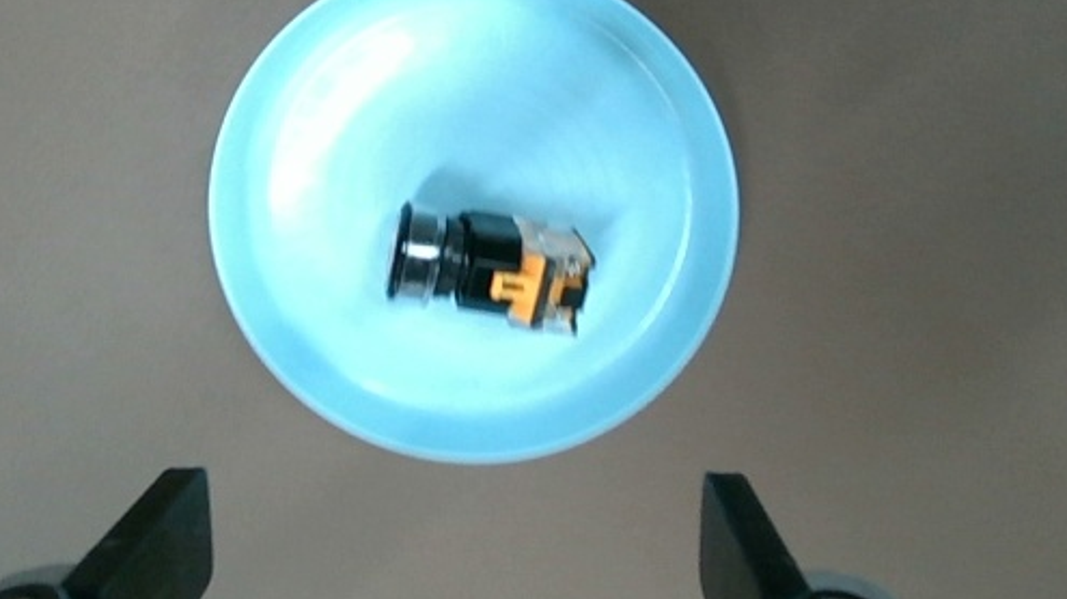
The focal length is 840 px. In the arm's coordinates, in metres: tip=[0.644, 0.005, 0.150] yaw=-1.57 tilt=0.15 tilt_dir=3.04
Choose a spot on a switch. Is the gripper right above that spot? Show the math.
Switch: pixel (490, 270)
Going straight down, the gripper lands at: (480, 305)
Error right in the picture: about 0.003 m
Error up in the picture: about 0.013 m
Picture right, in the arm's axes = (cos(yaw), sin(yaw)) = (cos(-1.57), sin(-1.57)) = (0.001, -1.000)
Picture up, in the arm's axes = (-sin(yaw), cos(yaw)) = (1.000, 0.001)
Move = error right * picture right + error up * picture up = 0.003 * (0.001, -1.000) + 0.013 * (1.000, 0.001) = (0.013, -0.003) m
Goal = tip + move = (0.644, 0.005) + (0.013, -0.003) = (0.657, 0.002) m
Length of the move = sqrt(0.013^2 + (-0.003)^2) = 0.013 m
Lined up (within 0.02 m)? 0.013 < 0.02, so yes
